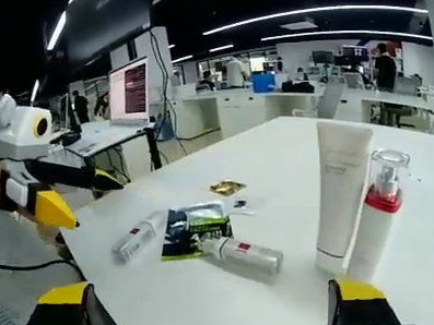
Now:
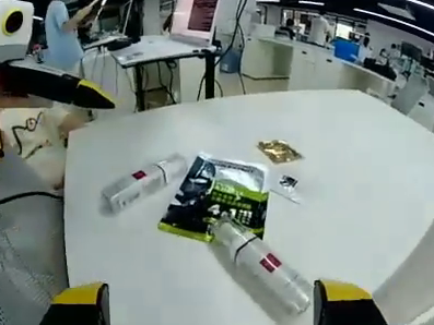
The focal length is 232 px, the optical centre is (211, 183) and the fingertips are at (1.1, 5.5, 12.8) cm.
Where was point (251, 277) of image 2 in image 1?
[236, 262]
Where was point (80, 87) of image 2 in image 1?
[97, 176]
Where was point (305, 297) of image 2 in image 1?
[273, 258]
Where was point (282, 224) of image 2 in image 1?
[245, 228]
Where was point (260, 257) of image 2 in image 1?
[235, 249]
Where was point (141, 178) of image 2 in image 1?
[137, 232]
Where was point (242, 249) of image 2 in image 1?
[222, 248]
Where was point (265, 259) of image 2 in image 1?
[238, 247]
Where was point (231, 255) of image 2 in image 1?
[217, 256]
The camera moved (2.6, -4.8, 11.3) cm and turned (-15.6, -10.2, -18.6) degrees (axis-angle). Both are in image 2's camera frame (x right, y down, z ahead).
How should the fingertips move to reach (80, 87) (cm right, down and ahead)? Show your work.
In image 1: (97, 176)
Lens distortion: too large to triangulate
Depth ≈ 19.7 cm
Right of the camera ≈ -13.6 cm
Down from the camera ≈ -10.0 cm
From the fingertips = (right, down, depth) − fingertips = (-13.6, -10.0, 19.7) − (1.1, 5.5, 12.8) = (-14.7, -15.5, 6.9) cm
Between the fingers? no
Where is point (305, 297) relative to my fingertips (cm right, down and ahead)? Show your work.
In image 1: (273, 258)
Lens distortion: too large to triangulate
Depth ≈ 16.7 cm
Right of the camera ≈ 8.0 cm
Down from the camera ≈ 9.7 cm
From the fingertips = (right, down, depth) − fingertips = (8.0, 9.7, 16.7) − (1.1, 5.5, 12.8) = (6.9, 4.2, 3.9) cm
Between the fingers? no
